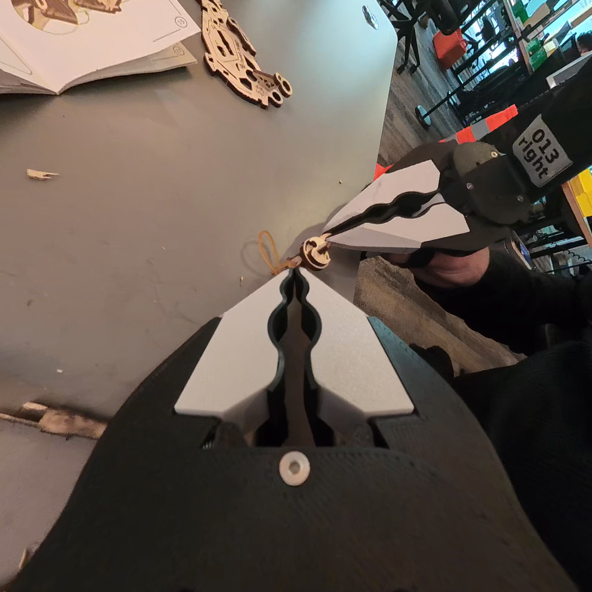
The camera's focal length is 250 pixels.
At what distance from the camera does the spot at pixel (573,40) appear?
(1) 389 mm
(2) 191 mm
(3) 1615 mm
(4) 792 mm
3
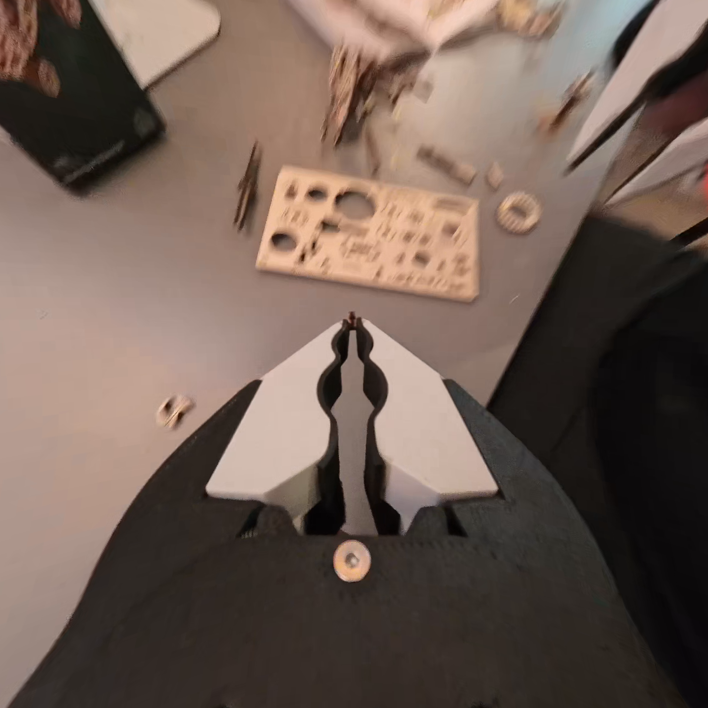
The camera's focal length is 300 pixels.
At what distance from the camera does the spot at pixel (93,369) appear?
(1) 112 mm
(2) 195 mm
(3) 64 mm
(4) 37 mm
2
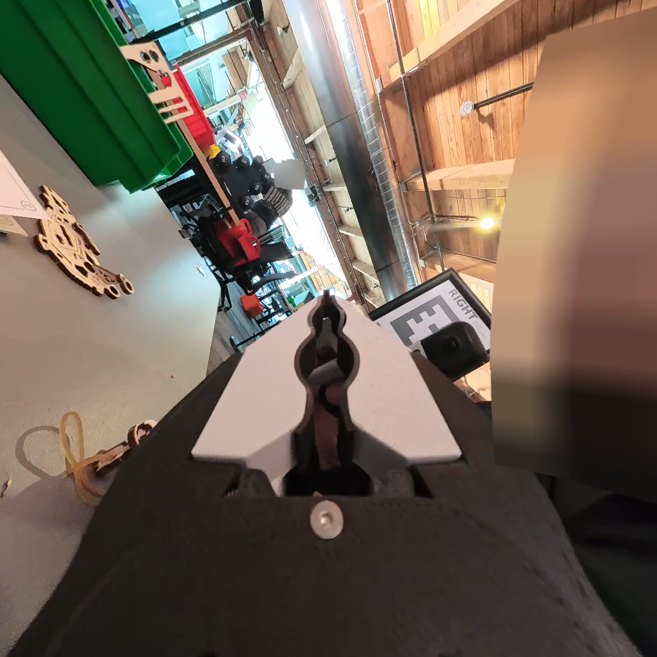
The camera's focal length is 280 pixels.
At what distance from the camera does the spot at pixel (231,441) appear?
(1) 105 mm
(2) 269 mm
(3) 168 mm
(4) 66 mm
4
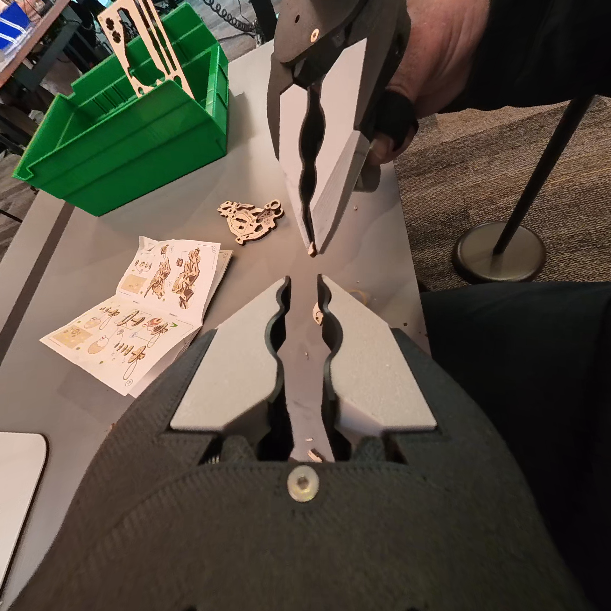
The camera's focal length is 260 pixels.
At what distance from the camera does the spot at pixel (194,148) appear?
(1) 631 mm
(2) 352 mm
2
